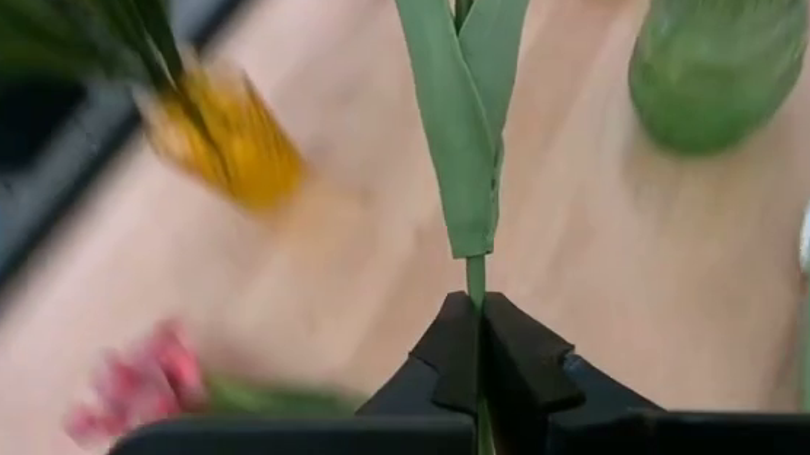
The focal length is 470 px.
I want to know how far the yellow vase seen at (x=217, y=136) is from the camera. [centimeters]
28
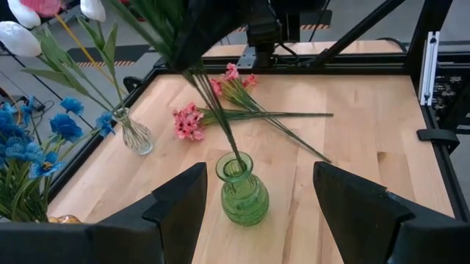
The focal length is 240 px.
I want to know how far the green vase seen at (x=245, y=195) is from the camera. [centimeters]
34
